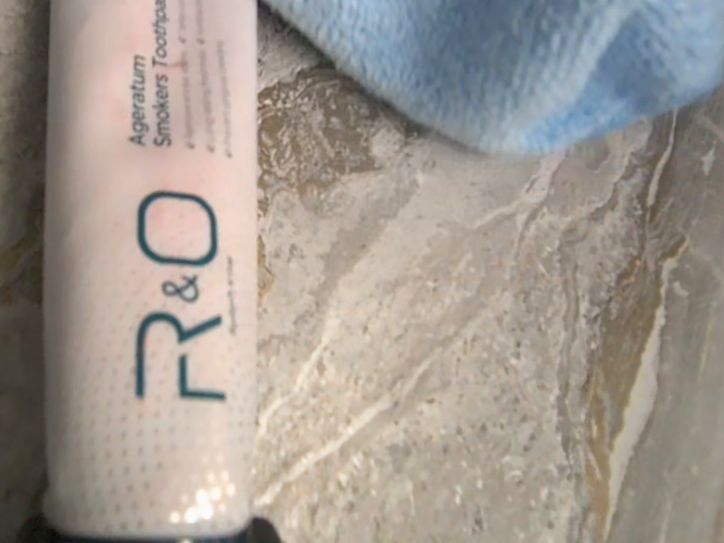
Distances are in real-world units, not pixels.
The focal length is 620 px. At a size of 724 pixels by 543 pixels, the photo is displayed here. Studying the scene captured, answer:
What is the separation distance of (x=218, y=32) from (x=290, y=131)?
3.3cm

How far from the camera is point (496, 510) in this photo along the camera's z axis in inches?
5.94

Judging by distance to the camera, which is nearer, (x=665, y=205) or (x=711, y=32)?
(x=711, y=32)

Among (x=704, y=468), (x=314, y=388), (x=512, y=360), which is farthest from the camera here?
(x=704, y=468)

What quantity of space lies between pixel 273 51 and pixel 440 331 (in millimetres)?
69

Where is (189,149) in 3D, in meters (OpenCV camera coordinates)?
(-0.028, -0.019, 0.097)

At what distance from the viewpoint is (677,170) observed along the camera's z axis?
20.8 centimetres

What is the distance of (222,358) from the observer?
0.090 m

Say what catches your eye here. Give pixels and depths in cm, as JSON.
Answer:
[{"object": "white toothpaste tube", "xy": [151, 217], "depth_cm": 9.1}]

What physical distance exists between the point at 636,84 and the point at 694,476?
90 millimetres

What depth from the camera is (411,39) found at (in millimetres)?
139

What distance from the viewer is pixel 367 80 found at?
14.3 cm

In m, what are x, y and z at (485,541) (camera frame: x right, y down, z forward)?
(0.022, 0.051, 0.148)

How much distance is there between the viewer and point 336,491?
130mm

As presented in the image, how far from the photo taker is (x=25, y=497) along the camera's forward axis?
0.096 m

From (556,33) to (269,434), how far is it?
88 millimetres

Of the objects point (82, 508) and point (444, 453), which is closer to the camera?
point (82, 508)

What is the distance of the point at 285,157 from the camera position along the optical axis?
136mm
